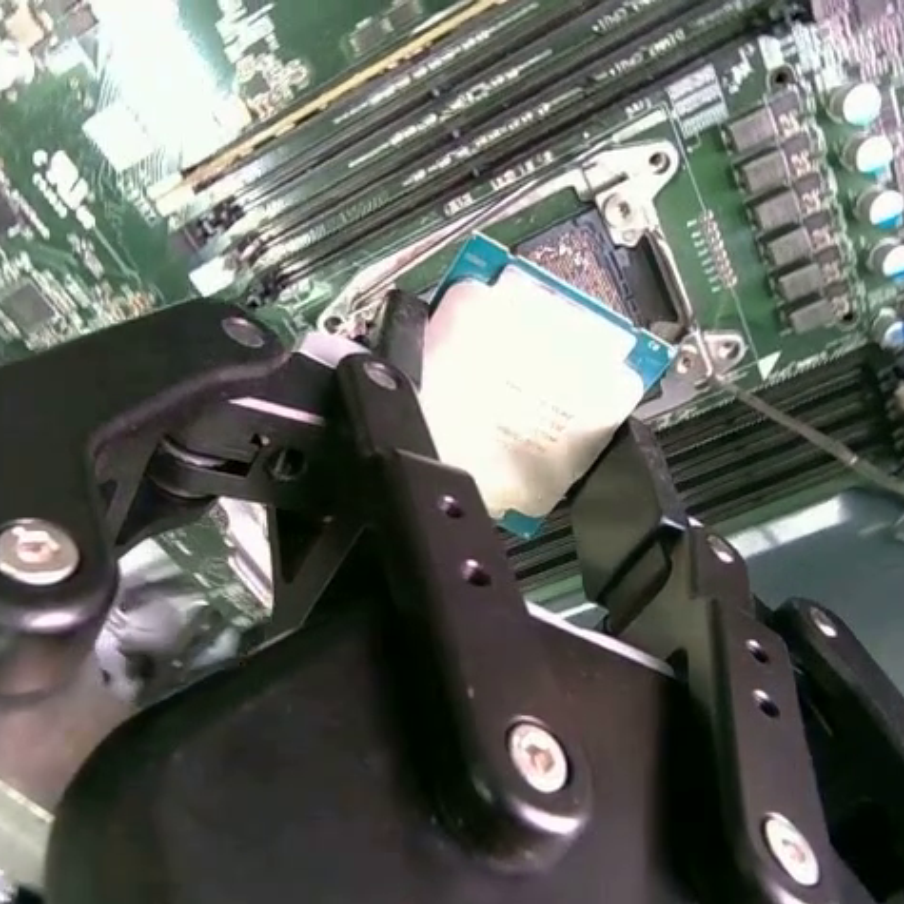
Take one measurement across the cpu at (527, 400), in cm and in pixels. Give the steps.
Physical size ≈ 4.2 cm
Edges: (425, 340), (604, 445)
Size in the image = √((604 − 425)² + (445 − 340)²) = 208 px
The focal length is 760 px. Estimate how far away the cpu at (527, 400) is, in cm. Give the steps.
Depth = focal length × physical size / size in the image = 760 × 4.2 / 208 = 15.3 cm
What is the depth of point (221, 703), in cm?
6.5
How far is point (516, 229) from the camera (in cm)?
19.4
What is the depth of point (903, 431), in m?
0.207
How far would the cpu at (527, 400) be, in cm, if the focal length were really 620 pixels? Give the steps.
Depth = focal length × physical size / size in the image = 620 × 4.2 / 208 = 12.5 cm
